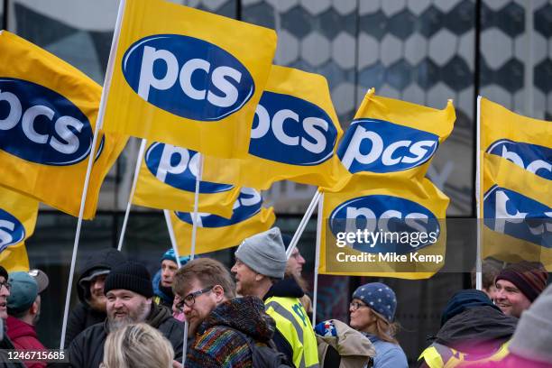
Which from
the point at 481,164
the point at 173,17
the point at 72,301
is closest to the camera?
the point at 173,17

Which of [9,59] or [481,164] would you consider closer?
[9,59]

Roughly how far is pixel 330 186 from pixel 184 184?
1.33 metres

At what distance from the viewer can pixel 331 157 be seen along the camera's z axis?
8242 millimetres

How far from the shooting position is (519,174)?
27.6 ft

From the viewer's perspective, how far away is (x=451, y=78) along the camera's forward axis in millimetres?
13477

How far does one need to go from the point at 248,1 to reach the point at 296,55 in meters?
0.95

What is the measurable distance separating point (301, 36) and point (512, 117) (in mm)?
5094

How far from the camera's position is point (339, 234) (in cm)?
830

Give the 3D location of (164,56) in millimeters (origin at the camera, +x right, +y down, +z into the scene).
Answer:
(-709, -813, 6414)

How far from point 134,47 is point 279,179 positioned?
2067 millimetres

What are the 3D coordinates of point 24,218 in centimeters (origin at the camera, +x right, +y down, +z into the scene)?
(-195, 27, 783)

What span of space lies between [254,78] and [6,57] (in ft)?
5.36

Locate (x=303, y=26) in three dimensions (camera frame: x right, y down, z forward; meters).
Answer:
(0.36, -2.07, 13.23)

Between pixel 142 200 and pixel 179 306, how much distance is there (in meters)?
3.85

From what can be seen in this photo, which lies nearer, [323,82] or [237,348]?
[237,348]

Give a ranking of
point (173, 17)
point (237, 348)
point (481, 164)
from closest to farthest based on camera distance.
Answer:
1. point (237, 348)
2. point (173, 17)
3. point (481, 164)

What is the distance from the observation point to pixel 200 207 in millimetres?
8625

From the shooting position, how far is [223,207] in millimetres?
8570

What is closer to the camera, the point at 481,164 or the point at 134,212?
the point at 481,164

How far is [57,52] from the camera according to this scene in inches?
500

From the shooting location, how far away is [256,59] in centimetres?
675

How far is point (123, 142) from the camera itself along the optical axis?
23.5 ft
